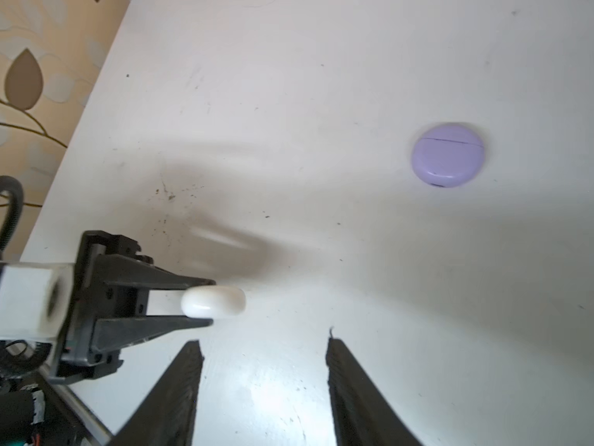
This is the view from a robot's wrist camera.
hmm, the white round charging case at <212, 301>... left of my hand or right? Return JSON.
=> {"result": "left"}
Lateral offset, tool tip to the closed lavender charging case at <447, 154>? Measure in inches. Return JSON. Positive means left.
=> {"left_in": -5.8}
how far forward along the gripper's axis is the closed lavender charging case at <447, 154> relative to the finger tips
Measure in inches. Return JSON.
=> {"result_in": 5.4}
From the hand camera, give the closed lavender charging case at <447, 154>'s vertical offset from the gripper centerline. Measure in inches. Return JSON. Count up as positive.
=> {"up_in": 1.1}
Question for the scene: gripper goes 5 inches ahead in its facing direction — is the white round charging case at <212, 301> still beyond it? Return JSON.
=> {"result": false}
